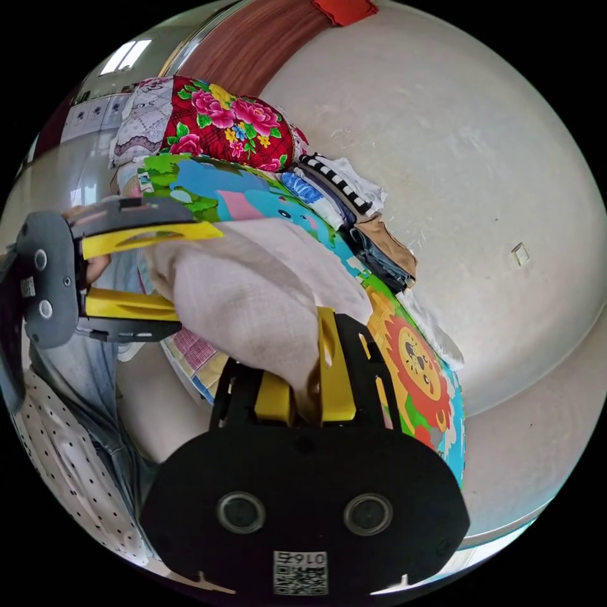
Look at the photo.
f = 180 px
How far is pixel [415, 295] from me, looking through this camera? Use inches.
I'd say 42.0 in.
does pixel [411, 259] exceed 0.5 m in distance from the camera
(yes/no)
yes
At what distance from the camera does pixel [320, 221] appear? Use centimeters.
77.2 cm, roughly.
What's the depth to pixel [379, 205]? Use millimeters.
I'd estimate 748 mm.
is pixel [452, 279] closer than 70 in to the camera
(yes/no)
yes
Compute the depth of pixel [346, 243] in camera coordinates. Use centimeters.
Roughly 79.5 cm.
